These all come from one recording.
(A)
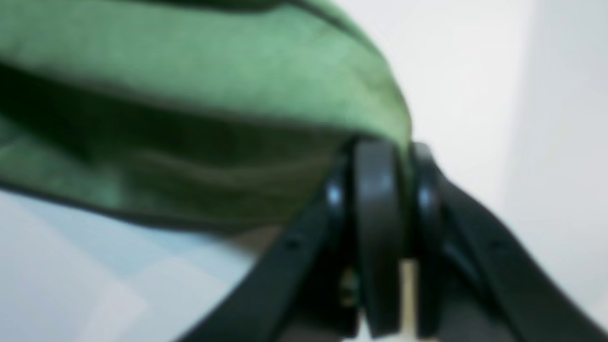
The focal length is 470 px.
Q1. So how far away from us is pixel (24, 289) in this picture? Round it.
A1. Pixel (24, 289) sits about 17 cm away.

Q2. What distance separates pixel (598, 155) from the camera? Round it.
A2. I'd estimate 21 cm.

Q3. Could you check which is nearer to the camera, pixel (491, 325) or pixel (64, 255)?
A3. Pixel (491, 325), it seems.

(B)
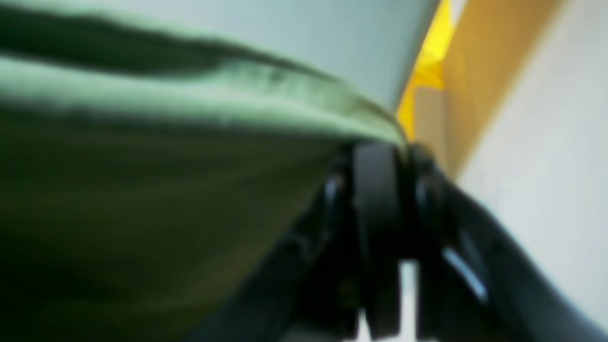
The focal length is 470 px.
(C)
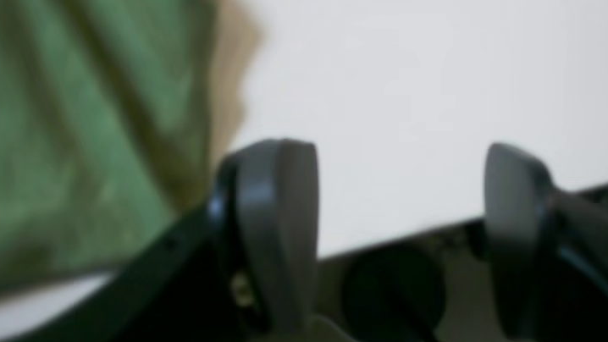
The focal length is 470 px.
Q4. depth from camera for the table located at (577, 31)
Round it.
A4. 16 cm, roughly.

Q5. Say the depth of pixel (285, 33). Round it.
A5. About 15 cm from the camera.

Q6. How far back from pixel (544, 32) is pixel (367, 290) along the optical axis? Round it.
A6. About 63 cm.

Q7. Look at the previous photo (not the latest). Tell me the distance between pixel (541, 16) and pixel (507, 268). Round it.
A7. Around 53 cm, point to point.

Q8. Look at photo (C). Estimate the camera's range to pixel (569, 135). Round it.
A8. It's roughly 16 cm from the lens.

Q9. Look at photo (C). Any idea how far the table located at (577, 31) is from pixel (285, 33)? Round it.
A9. My estimate is 11 cm.

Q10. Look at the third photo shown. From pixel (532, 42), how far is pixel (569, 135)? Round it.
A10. Close to 4 cm.

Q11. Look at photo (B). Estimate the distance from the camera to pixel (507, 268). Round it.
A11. Its depth is about 7 cm.

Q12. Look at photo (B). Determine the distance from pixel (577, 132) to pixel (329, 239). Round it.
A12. Just about 37 cm.

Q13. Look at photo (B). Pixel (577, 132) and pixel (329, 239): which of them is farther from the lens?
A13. The farther one is pixel (577, 132).

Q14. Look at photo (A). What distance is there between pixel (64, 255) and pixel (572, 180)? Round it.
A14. Around 21 cm, point to point.

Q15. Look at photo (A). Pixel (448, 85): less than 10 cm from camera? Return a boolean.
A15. False

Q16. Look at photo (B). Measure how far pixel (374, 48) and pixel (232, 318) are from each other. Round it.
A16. roughly 48 cm

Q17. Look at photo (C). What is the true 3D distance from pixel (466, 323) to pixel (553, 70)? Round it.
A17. Around 79 cm, point to point.

